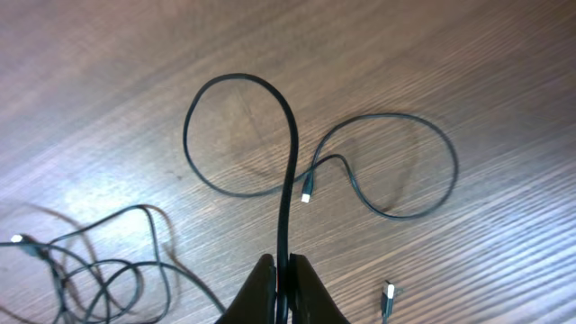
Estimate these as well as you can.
pixel (35, 292) z distance from camera: 0.331 m
lens-to-pixel (111, 117) distance: 0.313 m
pixel (130, 199) z distance from camera: 0.316 m
distance camera to pixel (195, 269): 0.315 m
depth to pixel (180, 260): 0.315 m
pixel (514, 65) camera depth: 0.278 m
range to pixel (420, 81): 0.285 m
